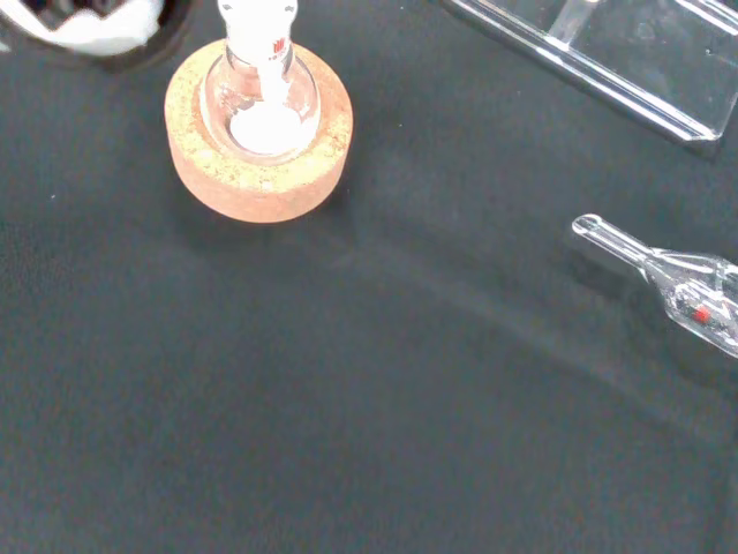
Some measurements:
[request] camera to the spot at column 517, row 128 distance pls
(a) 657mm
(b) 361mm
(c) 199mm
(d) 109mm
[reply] (b) 361mm
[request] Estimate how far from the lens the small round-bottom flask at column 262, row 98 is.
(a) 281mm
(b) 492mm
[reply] (a) 281mm
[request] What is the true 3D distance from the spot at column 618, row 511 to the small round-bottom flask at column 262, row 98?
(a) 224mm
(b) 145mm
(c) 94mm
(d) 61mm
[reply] (a) 224mm
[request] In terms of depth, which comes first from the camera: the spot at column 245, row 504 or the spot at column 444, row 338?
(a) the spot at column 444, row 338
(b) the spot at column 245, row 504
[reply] (b) the spot at column 245, row 504
